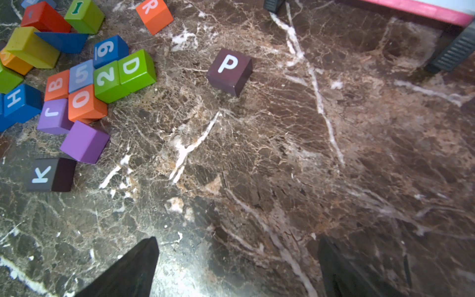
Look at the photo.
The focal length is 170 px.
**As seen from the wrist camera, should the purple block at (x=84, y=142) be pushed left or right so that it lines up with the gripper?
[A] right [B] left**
[A]

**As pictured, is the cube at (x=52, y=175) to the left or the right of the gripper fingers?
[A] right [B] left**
[B]

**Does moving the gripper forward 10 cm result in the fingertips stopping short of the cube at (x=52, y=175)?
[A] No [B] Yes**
[A]

